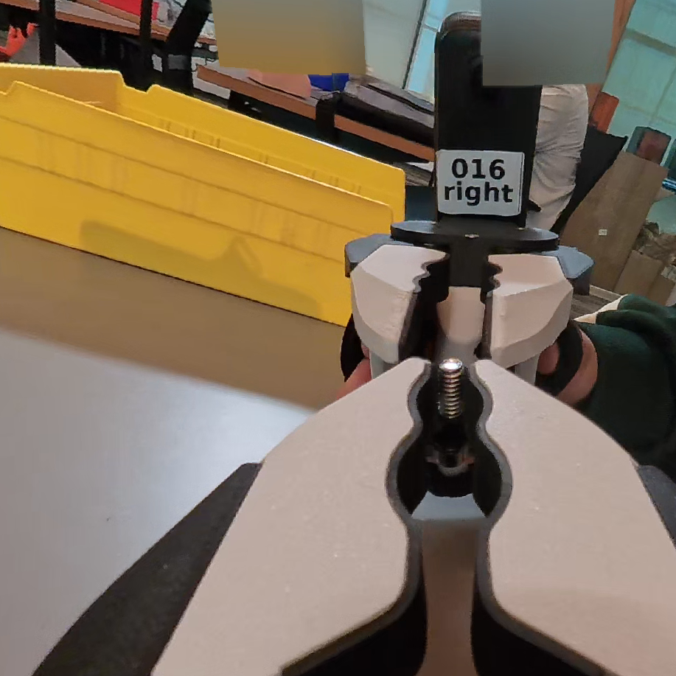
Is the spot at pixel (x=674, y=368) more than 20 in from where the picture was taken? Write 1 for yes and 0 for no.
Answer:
0
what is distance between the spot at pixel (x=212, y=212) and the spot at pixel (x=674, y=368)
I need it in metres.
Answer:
~0.329 m
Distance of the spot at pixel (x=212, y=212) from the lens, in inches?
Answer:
~18.0 in
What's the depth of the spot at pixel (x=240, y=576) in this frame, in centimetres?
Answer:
~7.7 cm
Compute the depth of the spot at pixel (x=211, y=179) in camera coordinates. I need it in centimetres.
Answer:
~44.5 cm
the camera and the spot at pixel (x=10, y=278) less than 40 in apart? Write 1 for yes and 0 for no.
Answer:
1
